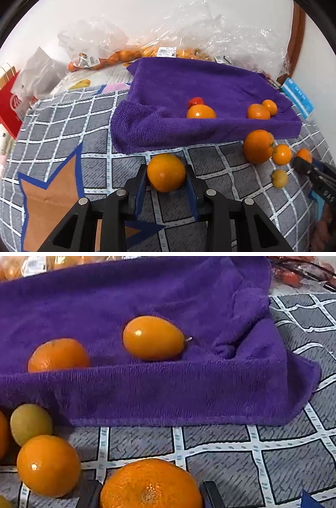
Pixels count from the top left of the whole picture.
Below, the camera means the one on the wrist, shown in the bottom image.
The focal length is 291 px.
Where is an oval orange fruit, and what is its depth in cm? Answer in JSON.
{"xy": [154, 337], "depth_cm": 18.7}
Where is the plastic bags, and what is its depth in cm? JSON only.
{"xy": [61, 257], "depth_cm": 35.3}
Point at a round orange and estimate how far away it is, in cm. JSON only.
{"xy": [59, 355], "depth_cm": 17.2}
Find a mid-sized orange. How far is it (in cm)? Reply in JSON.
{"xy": [48, 466], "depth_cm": 12.8}
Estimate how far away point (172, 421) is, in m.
0.163
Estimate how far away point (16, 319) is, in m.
0.285
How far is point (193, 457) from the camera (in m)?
0.147
